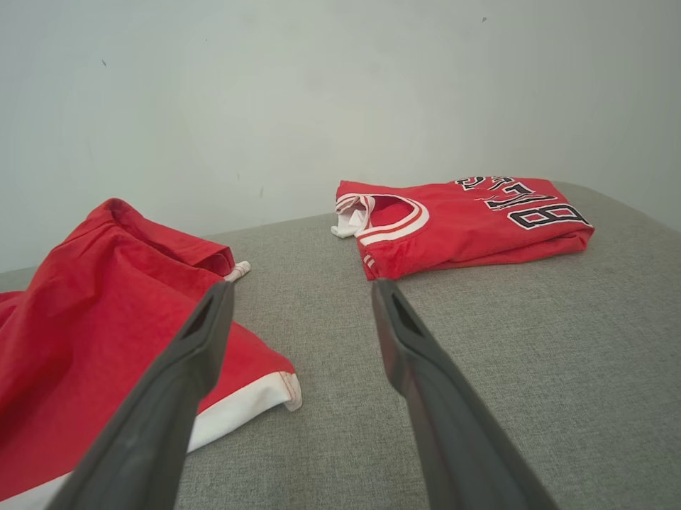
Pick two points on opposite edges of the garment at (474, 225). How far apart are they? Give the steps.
Physical size ≈ 22.5 cm
Endpoints: (332, 231), (586, 222)
Size in the image = √((586 - 332)² + (231 - 222)²) = 254 px
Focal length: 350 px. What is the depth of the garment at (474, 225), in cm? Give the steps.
Depth = focal length × physical size / size in the image = 350 × 22.5 / 254 = 31.0 cm
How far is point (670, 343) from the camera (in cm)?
19.9
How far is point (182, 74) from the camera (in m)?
0.503
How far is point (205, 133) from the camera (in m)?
0.542
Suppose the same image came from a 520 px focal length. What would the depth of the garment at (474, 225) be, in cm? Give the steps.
Depth = focal length × physical size / size in the image = 520 × 22.5 / 254 = 46.1 cm
